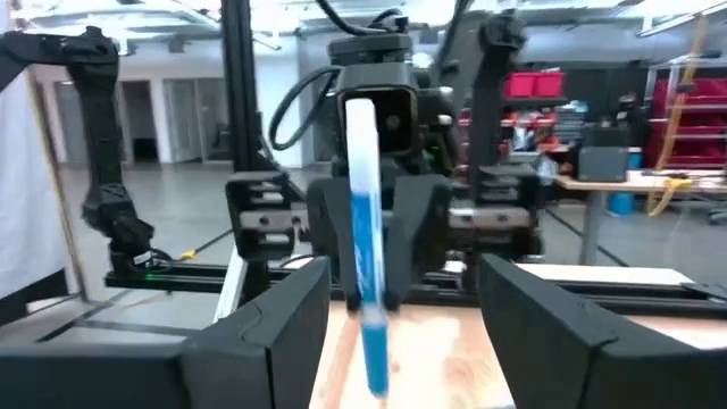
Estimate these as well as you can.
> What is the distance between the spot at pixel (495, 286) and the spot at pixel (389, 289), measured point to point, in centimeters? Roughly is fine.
6 centimetres
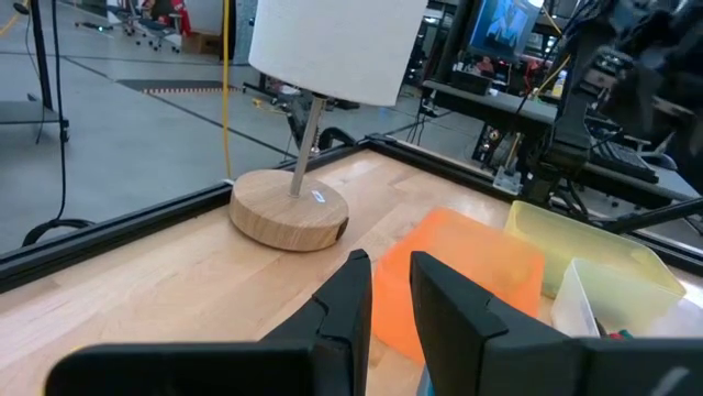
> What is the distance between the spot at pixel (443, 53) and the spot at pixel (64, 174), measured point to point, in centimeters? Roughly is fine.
184 centimetres
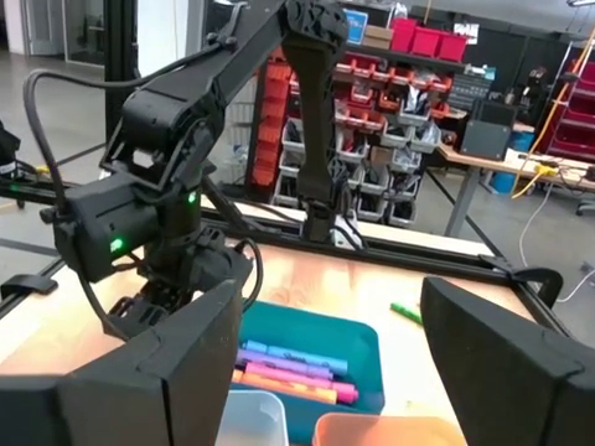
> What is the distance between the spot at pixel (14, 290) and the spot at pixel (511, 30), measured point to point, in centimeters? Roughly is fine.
509 centimetres
